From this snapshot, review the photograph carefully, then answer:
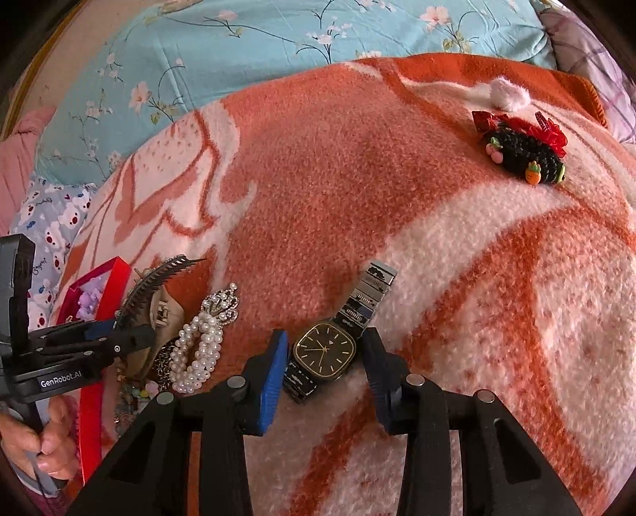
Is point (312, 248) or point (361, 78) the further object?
point (361, 78)

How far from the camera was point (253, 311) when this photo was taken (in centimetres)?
15.4

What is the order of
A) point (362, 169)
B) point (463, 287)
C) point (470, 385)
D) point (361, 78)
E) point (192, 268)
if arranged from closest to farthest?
point (470, 385)
point (463, 287)
point (362, 169)
point (192, 268)
point (361, 78)

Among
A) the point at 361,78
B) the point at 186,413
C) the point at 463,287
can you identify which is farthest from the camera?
the point at 361,78

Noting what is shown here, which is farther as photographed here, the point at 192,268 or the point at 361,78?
the point at 361,78

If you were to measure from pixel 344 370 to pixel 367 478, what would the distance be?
0.176 ft

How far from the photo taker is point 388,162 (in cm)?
17.8

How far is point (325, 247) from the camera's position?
0.522 ft

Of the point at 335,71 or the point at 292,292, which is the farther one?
the point at 335,71

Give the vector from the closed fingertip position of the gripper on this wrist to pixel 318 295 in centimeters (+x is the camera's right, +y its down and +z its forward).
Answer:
(-0.4, -2.3, 1.2)

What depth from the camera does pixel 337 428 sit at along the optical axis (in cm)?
9.5

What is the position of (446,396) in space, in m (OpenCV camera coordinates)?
(0.044, 0.044, 0.070)

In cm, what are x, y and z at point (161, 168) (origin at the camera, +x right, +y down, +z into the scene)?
(-28.9, -18.6, 34.2)

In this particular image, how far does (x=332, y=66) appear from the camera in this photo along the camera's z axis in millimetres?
284

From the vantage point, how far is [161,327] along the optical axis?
173mm

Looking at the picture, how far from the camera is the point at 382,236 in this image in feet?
0.474

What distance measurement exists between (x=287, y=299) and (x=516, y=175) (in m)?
0.189

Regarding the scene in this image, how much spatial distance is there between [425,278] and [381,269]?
2.5cm

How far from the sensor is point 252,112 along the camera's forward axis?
0.994 feet

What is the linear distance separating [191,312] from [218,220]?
109 millimetres

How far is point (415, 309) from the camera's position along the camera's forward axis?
115 millimetres

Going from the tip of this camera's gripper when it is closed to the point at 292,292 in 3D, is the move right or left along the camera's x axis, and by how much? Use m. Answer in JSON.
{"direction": "left", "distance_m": 0.020}

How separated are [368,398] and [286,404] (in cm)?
4.2

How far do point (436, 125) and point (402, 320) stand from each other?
0.619ft

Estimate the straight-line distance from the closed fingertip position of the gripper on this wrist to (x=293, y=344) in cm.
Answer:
1.9

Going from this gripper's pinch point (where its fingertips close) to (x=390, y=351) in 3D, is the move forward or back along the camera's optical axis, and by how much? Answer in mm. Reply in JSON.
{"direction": "back", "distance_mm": 21}

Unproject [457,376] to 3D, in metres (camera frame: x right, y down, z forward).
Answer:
(0.059, 0.046, 0.088)
